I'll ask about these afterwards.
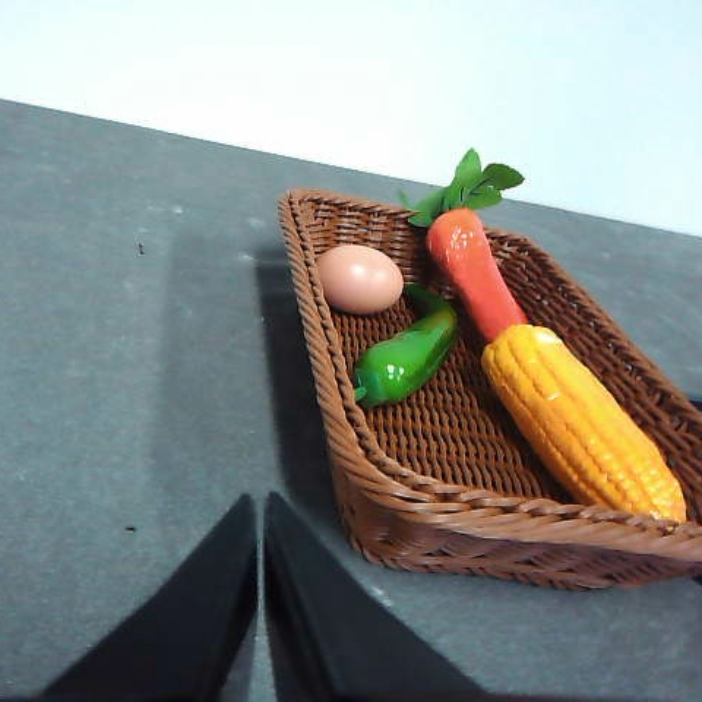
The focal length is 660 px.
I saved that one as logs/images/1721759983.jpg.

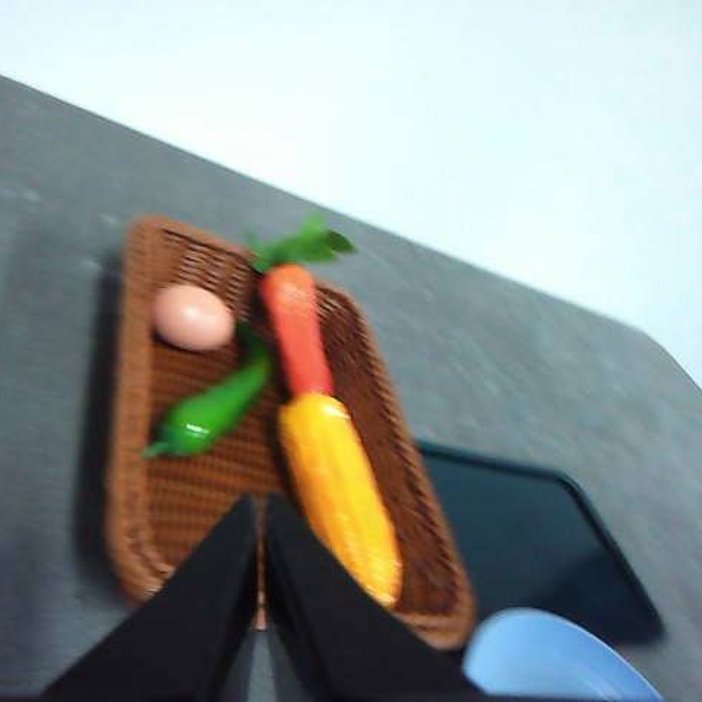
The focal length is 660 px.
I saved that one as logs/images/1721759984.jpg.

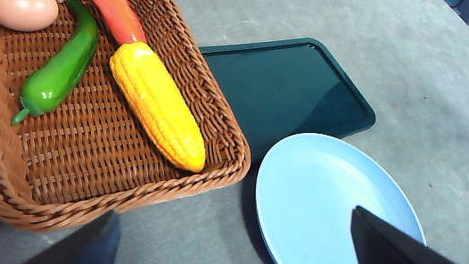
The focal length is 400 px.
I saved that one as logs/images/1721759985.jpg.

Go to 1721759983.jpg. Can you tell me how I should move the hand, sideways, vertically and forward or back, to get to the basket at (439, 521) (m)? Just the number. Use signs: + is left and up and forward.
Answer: [-0.058, -0.059, 0.082]
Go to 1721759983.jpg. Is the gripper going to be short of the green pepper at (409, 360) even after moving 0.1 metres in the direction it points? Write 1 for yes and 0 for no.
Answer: 1
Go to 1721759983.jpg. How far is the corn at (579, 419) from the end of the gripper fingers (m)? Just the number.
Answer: 0.243
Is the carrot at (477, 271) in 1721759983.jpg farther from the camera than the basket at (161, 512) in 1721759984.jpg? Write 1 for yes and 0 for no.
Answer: 1
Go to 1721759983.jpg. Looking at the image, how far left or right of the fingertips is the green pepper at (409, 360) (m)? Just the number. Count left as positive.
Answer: -0.075
